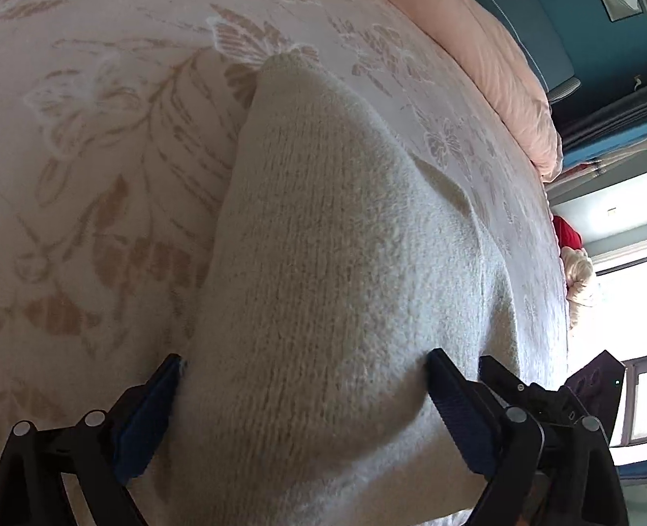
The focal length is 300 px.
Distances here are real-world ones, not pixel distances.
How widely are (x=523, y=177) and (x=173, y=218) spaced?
1091mm

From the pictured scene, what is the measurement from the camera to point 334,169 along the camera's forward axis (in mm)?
124

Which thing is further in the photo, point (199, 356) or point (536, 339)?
point (536, 339)

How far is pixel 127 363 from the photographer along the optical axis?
96mm

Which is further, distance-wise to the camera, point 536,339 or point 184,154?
point 536,339

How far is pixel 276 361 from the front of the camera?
0.293ft

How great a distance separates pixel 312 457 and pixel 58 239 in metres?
0.125

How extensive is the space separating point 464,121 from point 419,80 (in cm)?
14.7

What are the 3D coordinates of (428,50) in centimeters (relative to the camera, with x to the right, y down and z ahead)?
(25.3, -49.3, 54.8)

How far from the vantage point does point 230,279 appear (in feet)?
0.349

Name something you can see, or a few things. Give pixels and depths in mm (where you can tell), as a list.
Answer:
- teal wall (566, 6)
- folded peach quilt (492, 60): 728 mm
- bed (84, 169): 98 mm
- cream knitted garment (330, 267): 107 mm

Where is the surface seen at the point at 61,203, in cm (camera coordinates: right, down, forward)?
(-10.8, -2.5, 8.9)

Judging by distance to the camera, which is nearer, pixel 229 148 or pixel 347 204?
pixel 347 204

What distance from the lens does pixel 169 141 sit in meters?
0.130

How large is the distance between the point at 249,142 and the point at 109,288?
9.2cm

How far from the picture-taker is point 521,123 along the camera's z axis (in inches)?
38.31

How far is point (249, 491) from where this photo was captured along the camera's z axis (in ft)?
0.243

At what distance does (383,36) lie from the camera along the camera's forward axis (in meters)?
0.383
